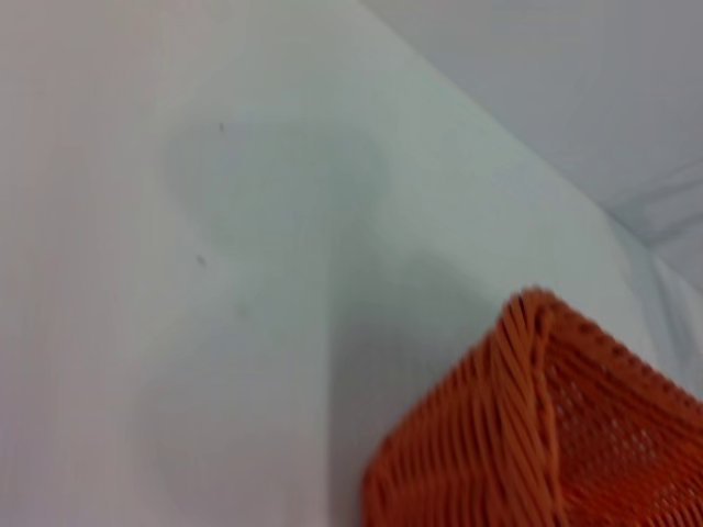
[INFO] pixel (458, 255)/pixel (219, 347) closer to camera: Pixel (219, 347)
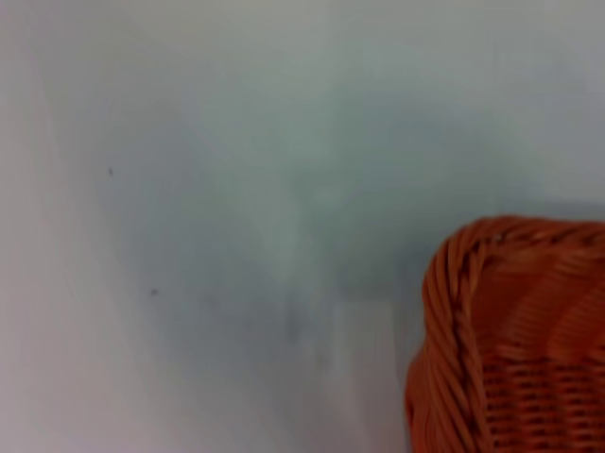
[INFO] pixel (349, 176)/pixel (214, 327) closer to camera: Pixel (214, 327)
